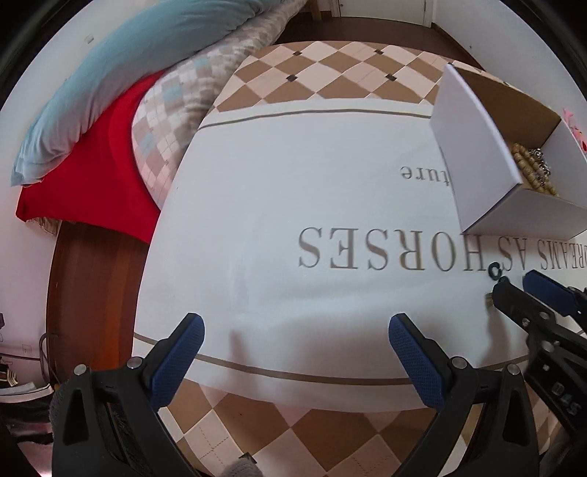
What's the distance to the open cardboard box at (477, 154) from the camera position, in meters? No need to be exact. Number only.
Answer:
0.10
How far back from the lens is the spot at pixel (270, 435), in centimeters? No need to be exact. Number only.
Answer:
12
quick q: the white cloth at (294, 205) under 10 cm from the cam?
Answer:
no
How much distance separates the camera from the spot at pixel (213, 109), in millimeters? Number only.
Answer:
223
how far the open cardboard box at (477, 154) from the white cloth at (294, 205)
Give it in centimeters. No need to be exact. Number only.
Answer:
14
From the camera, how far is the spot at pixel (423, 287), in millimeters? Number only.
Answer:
131
